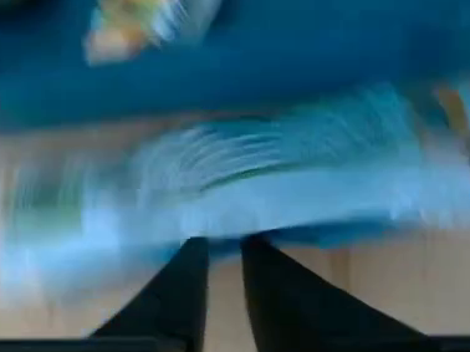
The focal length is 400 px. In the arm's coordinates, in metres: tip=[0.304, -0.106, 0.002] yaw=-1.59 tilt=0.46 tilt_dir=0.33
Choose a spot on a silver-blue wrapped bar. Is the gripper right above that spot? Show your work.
Silver-blue wrapped bar: at (280, 180)
Where the gripper would land: (221, 248)
Error right in the image ≈ 0.016 m
Error up in the image ≈ 0.017 m
Image right, in the arm's axes = (cos(yaw), sin(yaw)) = (cos(-1.59), sin(-1.59)) = (-0.019, -1.000)
Image up, in the arm's axes = (-sin(yaw), cos(yaw)) = (1.000, -0.019)
Move = error right · image right + error up · image up = 0.016 · (-0.019, -1.000) + 0.017 · (1.000, -0.019) = (0.017, -0.016) m
Goal = tip + move = (0.304, -0.106) + (0.017, -0.016) = (0.321, -0.122) m
Length of the move = √(0.017² + (-0.016)²) = 0.023 m
Lined up (within 0.02 m)? 0.023 ≥ 0.02, so no
